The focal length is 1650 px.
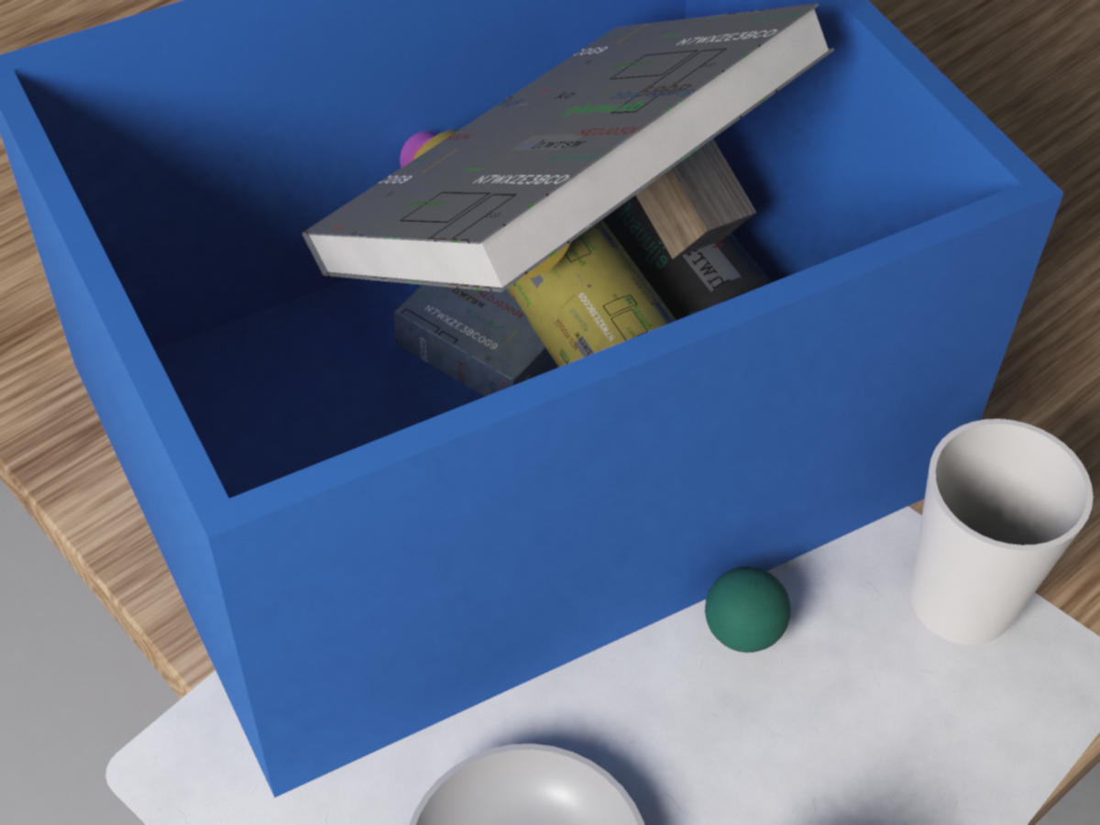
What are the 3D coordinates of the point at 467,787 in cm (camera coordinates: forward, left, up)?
(76.9, 3.9, -17.5)

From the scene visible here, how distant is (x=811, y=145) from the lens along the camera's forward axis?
34.78 inches

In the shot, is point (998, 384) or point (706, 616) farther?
point (998, 384)

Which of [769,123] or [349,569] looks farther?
[769,123]

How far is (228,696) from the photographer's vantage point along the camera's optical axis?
0.805 m

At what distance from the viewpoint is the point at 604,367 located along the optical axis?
662mm

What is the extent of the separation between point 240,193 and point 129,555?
0.663ft

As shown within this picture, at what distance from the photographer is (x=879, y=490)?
2.822 feet

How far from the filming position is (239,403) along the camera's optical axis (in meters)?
0.922

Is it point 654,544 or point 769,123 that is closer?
point 654,544

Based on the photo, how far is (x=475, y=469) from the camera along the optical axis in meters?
0.661

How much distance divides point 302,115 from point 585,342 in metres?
0.193

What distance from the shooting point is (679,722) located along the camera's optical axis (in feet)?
2.654

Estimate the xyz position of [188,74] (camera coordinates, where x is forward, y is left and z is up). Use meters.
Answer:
(0.816, 0.179, 0.167)

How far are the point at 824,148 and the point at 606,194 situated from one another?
0.685 feet

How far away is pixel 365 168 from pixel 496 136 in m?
0.147

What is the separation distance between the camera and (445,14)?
869 millimetres

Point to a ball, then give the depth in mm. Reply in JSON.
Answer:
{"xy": [747, 610], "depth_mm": 803}
